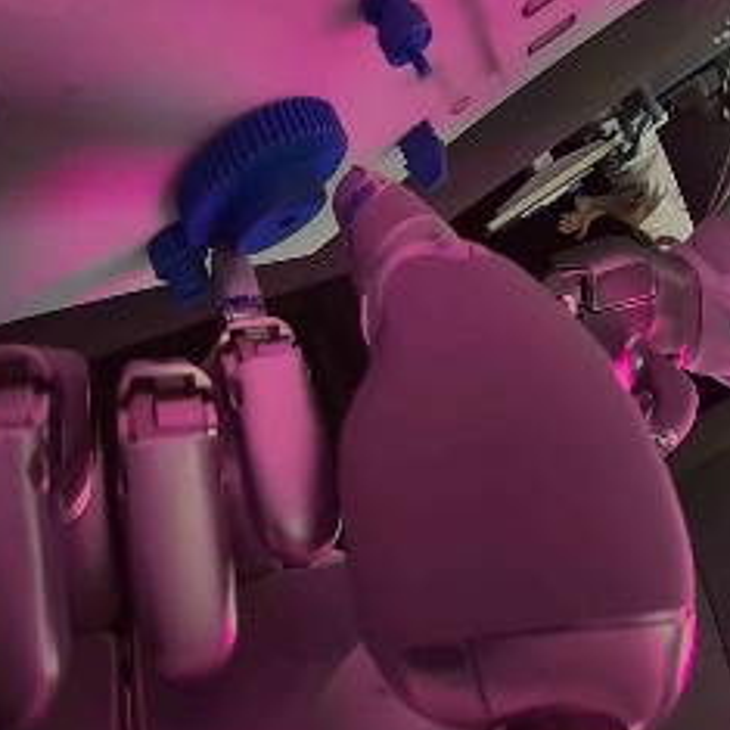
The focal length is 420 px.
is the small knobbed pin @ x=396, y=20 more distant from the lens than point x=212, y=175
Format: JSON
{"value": false}
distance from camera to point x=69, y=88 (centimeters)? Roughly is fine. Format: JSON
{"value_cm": 6}
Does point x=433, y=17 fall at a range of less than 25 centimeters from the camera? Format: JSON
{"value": true}
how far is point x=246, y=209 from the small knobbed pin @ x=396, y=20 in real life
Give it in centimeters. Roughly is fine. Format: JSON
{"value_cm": 7}
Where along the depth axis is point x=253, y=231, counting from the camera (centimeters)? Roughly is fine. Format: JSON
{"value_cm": 13}
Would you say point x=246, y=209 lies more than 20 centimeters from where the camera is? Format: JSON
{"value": false}
